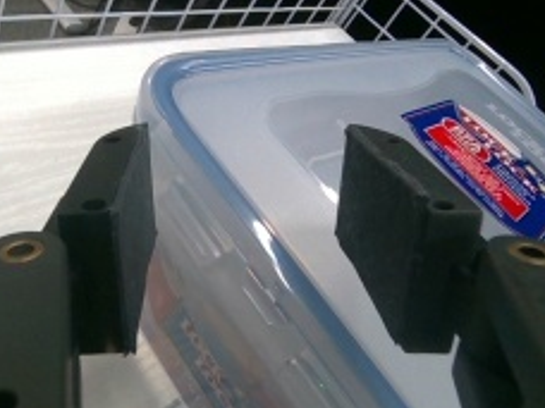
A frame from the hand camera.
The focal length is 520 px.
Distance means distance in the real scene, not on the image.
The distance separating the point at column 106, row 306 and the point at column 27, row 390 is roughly 3 cm.
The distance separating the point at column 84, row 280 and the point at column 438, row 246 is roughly 6 cm.
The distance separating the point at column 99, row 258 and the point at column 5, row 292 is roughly 2 cm.
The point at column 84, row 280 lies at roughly 8 cm from the camera.
